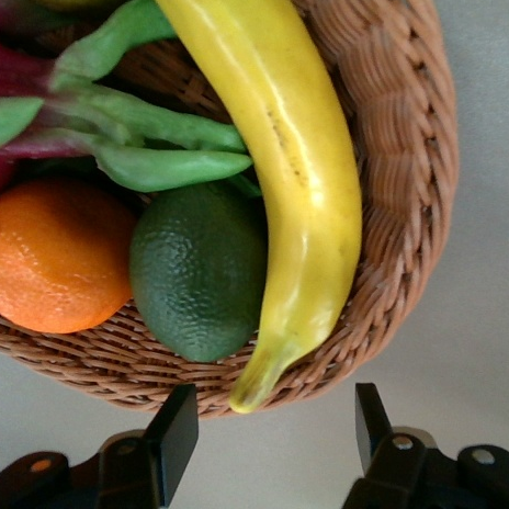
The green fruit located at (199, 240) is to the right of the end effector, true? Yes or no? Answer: No
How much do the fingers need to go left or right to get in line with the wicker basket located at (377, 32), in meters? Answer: Right by 0.035 meters
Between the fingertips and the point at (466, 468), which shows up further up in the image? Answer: The fingertips
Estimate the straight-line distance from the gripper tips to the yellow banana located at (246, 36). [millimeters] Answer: Approximately 133 millimeters
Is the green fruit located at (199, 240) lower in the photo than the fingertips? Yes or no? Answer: No
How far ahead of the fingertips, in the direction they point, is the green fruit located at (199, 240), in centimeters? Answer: Approximately 0.9 centimeters
